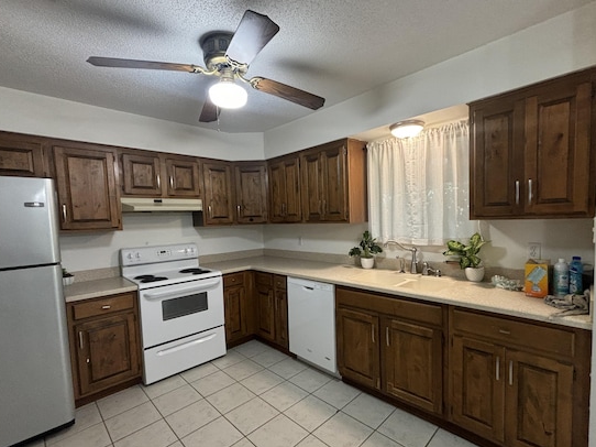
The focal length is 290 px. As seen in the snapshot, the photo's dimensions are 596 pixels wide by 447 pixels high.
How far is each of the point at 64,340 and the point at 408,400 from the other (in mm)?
2495

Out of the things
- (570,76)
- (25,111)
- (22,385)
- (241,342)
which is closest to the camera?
(570,76)

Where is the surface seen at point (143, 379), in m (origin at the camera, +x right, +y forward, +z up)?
(-1.39, 2.67, -1.43)

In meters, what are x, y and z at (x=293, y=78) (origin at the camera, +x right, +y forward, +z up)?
(-0.03, 2.31, 1.11)

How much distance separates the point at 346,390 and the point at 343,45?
2.59 m

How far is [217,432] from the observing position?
200 centimetres

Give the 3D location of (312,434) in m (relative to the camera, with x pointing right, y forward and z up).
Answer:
(0.11, 1.90, -1.44)

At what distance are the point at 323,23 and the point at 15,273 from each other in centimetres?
243

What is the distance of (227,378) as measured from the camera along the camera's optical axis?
8.84ft

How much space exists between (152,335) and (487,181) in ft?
9.77

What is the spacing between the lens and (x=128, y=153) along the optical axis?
297 cm

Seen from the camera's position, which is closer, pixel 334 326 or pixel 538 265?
pixel 538 265

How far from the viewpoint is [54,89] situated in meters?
2.50

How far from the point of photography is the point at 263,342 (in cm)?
342

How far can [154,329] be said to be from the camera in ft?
8.79

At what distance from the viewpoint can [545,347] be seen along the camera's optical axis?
1.38 meters

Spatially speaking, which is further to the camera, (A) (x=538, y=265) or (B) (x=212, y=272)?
(B) (x=212, y=272)

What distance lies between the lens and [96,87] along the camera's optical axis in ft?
8.06

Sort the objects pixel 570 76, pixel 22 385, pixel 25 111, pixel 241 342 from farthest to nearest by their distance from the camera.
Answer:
pixel 241 342 > pixel 25 111 > pixel 22 385 > pixel 570 76

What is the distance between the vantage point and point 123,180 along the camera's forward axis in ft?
9.64

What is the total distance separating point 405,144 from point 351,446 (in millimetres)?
2384

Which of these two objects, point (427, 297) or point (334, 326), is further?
point (334, 326)

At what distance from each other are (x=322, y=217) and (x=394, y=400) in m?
1.74
